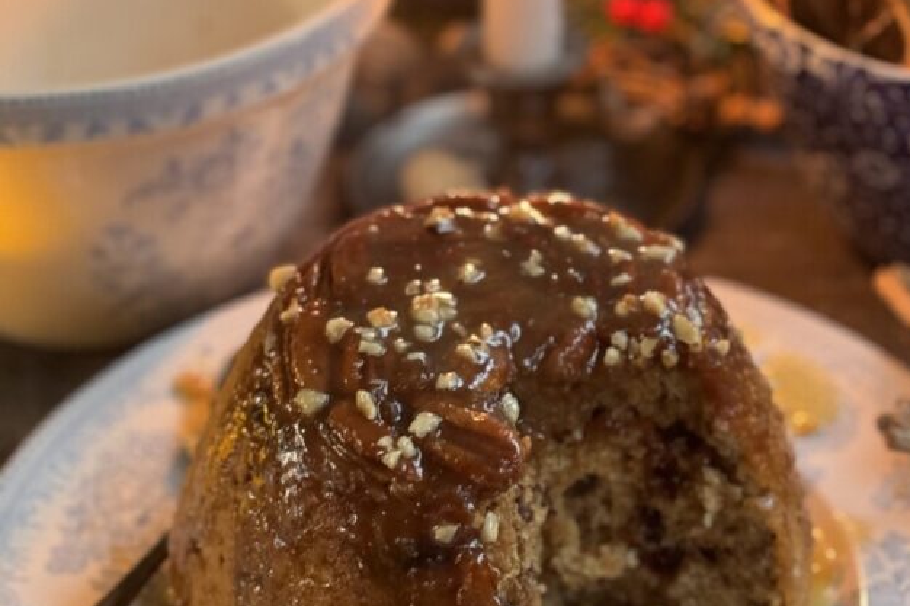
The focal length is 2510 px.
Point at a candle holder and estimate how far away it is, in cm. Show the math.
Position in the image: (532, 146)
Edges: (365, 134), (710, 157)
Size in the image = sqrt((710 - 365)^2 + (157 - 134)^2) = 346 px
Real size ≈ 11.4 cm
Distance from the camera = focal length * real size / size in the image = 2510 * 11.4 / 346 = 82.7 cm
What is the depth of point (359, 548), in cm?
59.4
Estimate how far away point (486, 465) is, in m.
0.594
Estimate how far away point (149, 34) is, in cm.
81.9
